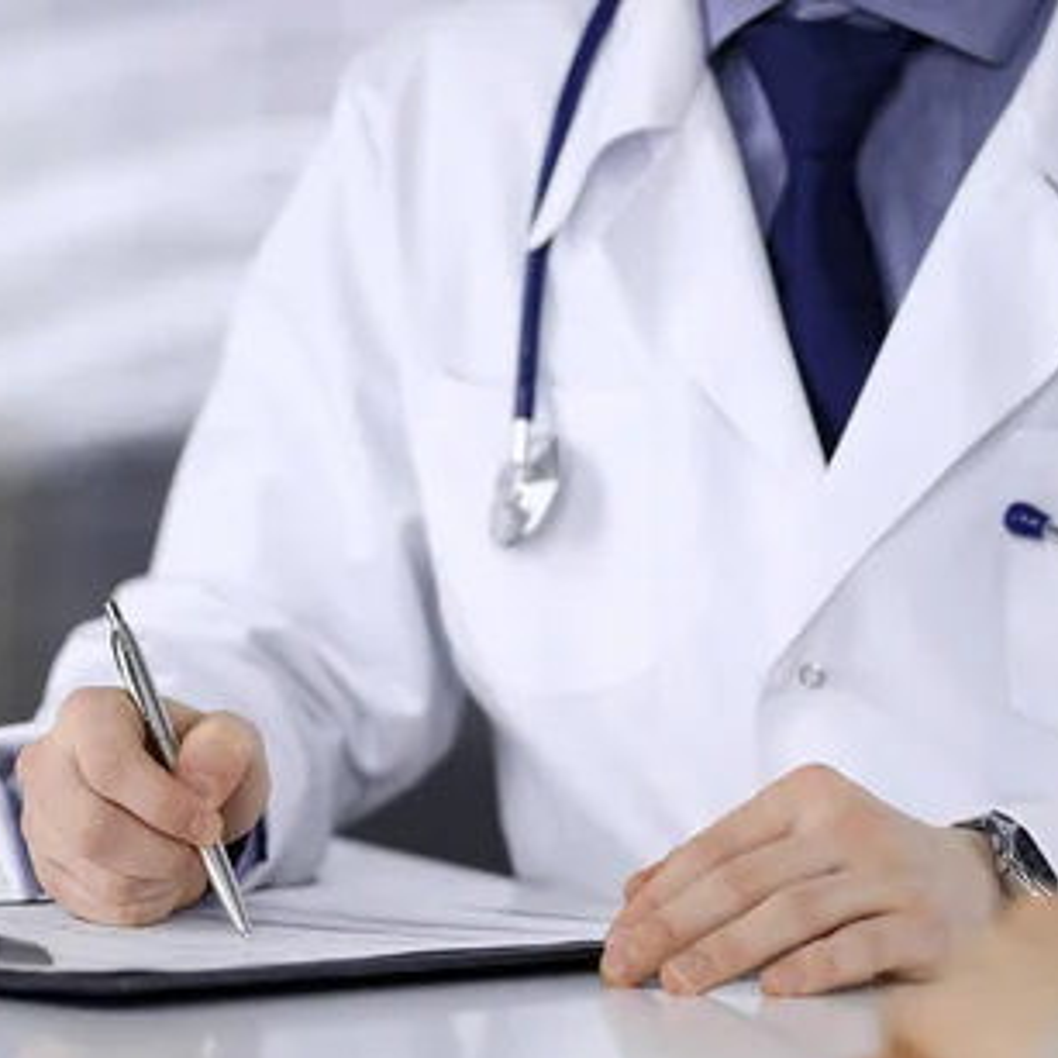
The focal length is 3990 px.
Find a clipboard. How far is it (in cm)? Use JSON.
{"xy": [49, 942], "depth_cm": 131.7}
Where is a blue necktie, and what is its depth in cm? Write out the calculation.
Location: (825, 198)
Endpoints: (821, 22), (832, 453)
Size in pixels = sqrt((832 - 821)^2 + (453 - 22)^2) = 431 px
Real size ≈ 18.2 cm
Depth = focal length * real size / size in pixels = 3990 * 18.2 / 431 = 168.5 cm
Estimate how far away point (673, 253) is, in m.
1.70
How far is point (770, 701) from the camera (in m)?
1.63
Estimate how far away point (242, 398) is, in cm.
181.8
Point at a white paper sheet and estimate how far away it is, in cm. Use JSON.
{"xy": [280, 935], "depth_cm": 136.3}
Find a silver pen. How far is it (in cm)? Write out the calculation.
Location: (167, 756)
Endpoints: (108, 601), (246, 935)
Size in pixels = sqrt((246 - 108)^2 + (935 - 601)^2) = 361 px
Real size ≈ 12.6 cm
Depth = focal length * real size / size in pixels = 3990 * 12.6 / 361 = 139.3 cm
